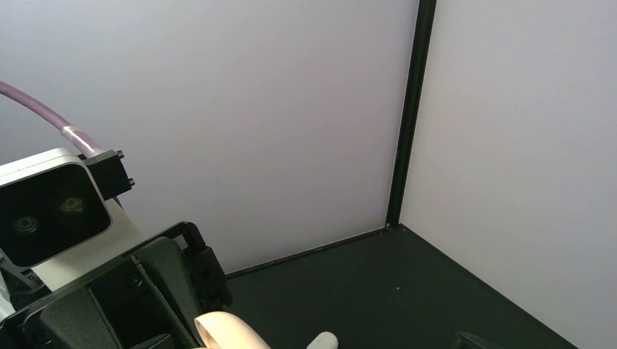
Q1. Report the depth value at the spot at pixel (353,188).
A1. About 87.6 centimetres.

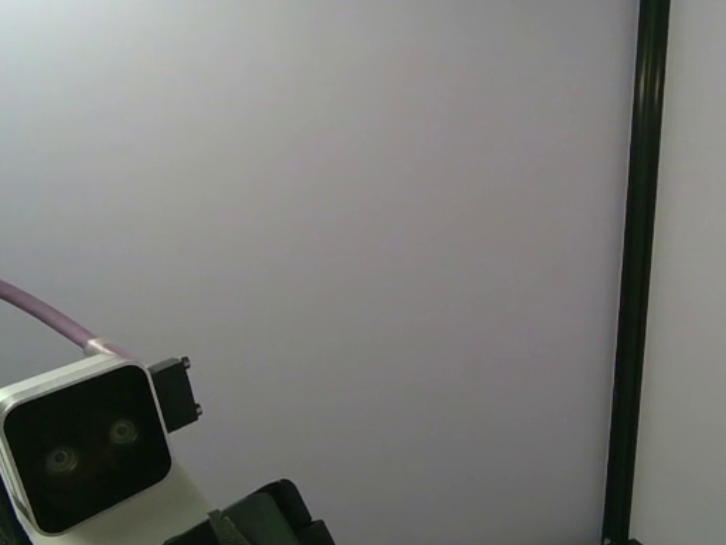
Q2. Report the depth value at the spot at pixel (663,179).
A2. About 81.4 centimetres.

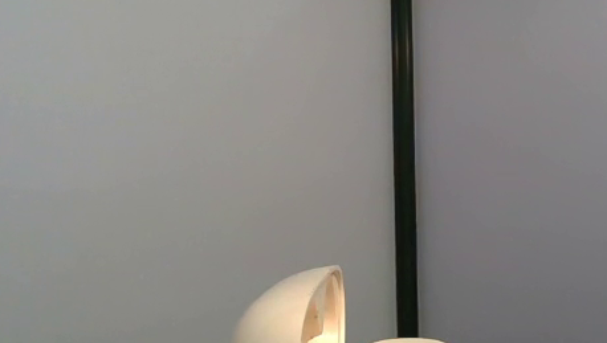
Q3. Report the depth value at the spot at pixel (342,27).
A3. About 92.9 centimetres.

